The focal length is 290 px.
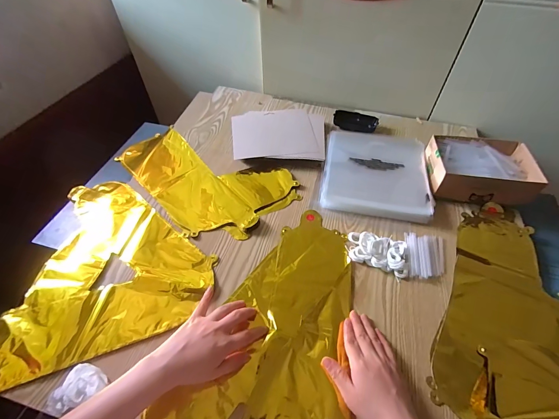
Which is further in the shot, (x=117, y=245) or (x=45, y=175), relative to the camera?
(x=45, y=175)

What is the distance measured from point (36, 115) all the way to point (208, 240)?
31.39 inches

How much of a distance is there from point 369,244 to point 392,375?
20.5cm

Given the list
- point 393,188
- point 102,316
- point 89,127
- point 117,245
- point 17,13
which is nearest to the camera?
point 102,316

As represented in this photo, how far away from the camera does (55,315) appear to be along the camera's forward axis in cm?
45.2

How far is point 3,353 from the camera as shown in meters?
0.42

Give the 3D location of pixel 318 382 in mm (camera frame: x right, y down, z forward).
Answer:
(53, 237, 395)

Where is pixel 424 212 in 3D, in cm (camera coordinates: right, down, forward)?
(27.6, 0.6, 55.2)

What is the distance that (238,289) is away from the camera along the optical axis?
1.574 ft

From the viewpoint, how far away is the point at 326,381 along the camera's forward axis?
0.40 metres

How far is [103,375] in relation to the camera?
0.40 metres

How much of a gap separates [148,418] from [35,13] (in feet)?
3.48

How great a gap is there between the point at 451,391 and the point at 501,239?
11.65 inches

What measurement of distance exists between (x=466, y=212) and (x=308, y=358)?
43.0 centimetres

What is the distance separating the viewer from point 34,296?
1.537 ft

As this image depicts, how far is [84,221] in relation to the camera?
0.58 m

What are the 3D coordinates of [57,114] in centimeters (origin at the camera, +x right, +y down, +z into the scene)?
(-72.8, -31.0, 94.7)

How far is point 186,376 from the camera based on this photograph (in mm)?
353

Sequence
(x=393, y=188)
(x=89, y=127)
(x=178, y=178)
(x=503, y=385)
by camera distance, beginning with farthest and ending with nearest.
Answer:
(x=89, y=127) → (x=178, y=178) → (x=393, y=188) → (x=503, y=385)

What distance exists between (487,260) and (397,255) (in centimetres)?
15.7

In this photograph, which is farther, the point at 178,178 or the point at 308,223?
the point at 178,178

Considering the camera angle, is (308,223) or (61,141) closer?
(308,223)

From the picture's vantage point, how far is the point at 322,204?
0.59 meters
